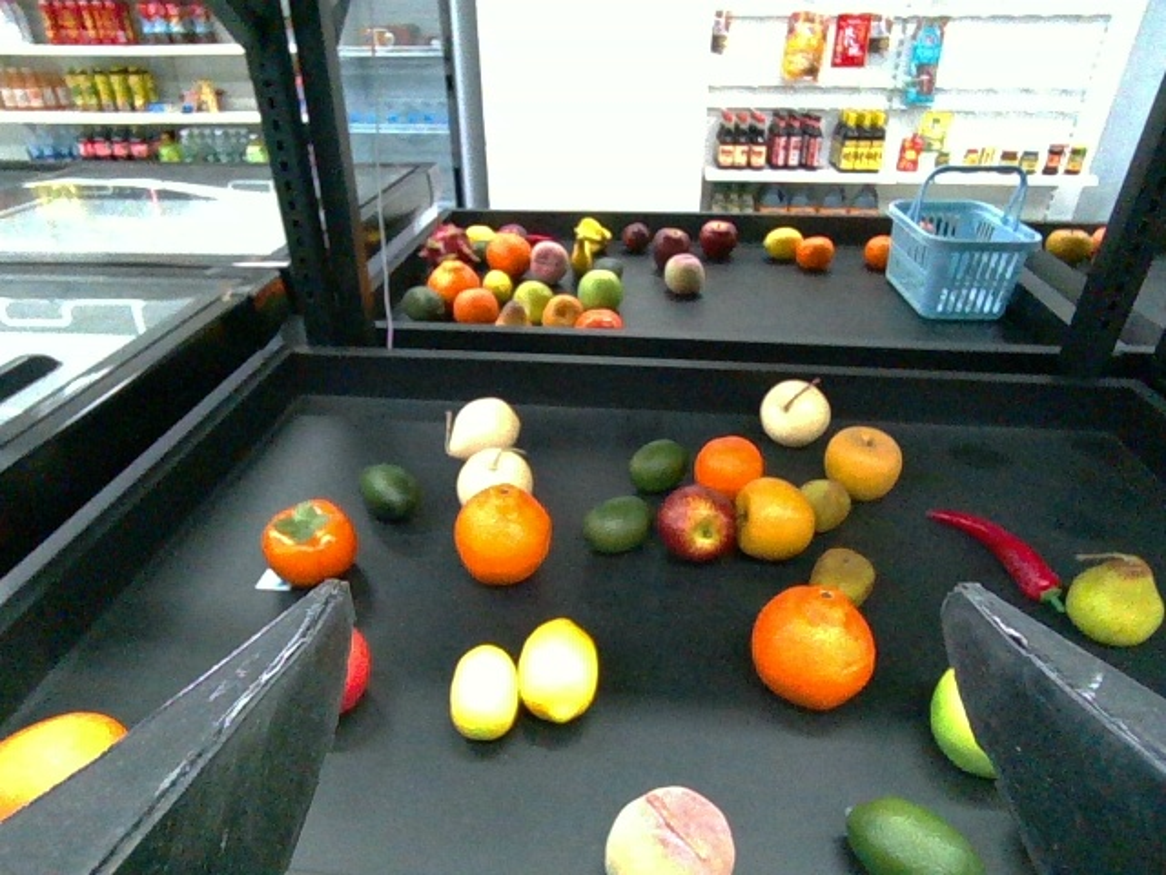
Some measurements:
The z-distance from the camera to the persimmon is 71.8 cm.
The z-distance from the camera to the lemon is 59.2 cm.
The z-distance from the camera to the peach is 46.1 cm.
The z-distance from the camera to the bigger orange is 59.2 cm.
The bigger orange is roughly 10.3 cm across.
The distance separating the peach at (669, 837) and the persimmon at (306, 540) is roughly 44.6 cm.
